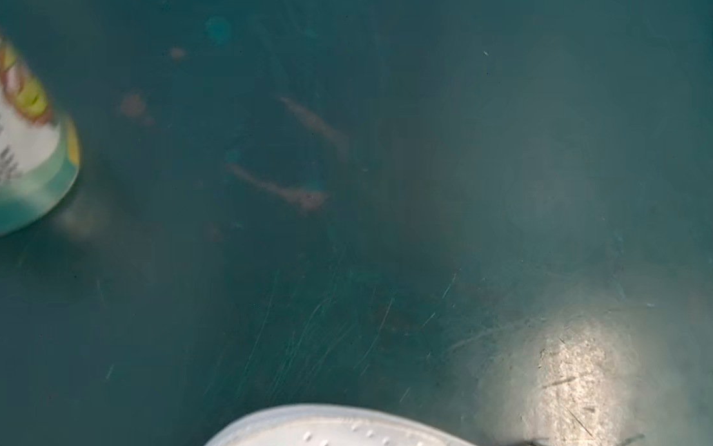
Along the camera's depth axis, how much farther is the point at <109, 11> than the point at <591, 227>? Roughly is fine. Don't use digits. five centimetres
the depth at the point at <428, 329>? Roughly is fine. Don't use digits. twenty-two centimetres
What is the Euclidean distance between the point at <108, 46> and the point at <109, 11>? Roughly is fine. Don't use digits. two centimetres
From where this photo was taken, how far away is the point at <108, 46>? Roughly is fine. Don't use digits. twenty-nine centimetres
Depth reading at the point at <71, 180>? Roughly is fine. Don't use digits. twenty-four centimetres
